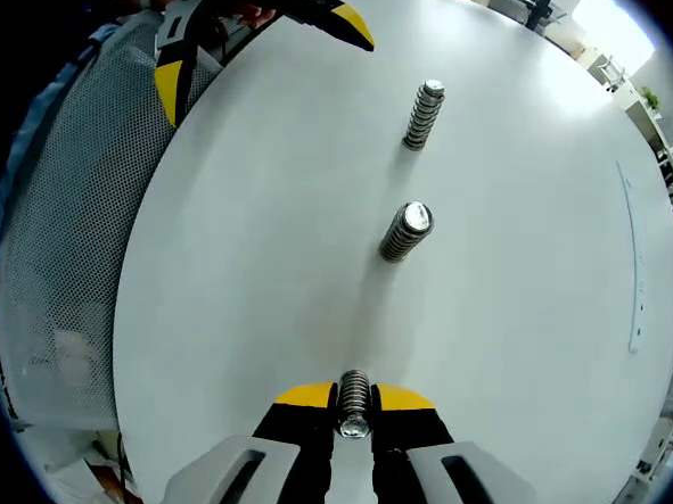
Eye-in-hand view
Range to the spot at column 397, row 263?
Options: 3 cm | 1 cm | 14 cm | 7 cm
14 cm
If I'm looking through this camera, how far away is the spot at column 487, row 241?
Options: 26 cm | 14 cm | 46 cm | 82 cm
14 cm
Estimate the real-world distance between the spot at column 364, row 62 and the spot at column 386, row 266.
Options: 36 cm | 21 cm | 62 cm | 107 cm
21 cm
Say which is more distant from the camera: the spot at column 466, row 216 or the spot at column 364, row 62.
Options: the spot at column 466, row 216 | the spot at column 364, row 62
the spot at column 364, row 62
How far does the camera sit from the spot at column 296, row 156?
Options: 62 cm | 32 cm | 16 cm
16 cm
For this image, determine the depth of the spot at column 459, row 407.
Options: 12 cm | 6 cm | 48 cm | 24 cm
12 cm
